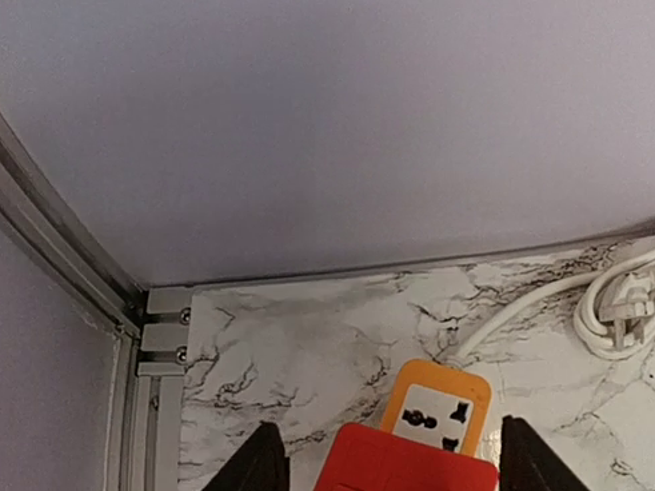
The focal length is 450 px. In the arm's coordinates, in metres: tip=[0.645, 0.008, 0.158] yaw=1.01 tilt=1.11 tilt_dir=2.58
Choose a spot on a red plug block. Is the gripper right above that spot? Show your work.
Red plug block: at (378, 476)
Going straight down, the gripper lands at: (396, 469)
Error right in the image ≈ -0.006 m
Error up in the image ≈ -0.002 m
Image right, in the arm's axes = (cos(yaw), sin(yaw)) = (cos(1.01), sin(1.01)) = (0.532, 0.847)
Image up, in the arm's axes = (-sin(yaw), cos(yaw)) = (-0.847, 0.532)
Move = error right × image right + error up × image up = -0.006 × (0.532, 0.847) + (-0.002) × (-0.847, 0.532) = (-0.001, -0.006) m
Goal = tip + move = (0.645, 0.008) + (-0.001, -0.006) = (0.644, 0.002) m
Distance to move = √((-0.001)² + (-0.006)²) = 0.006 m
Lined up (within 0.02 m)? 0.006 < 0.02, so yes
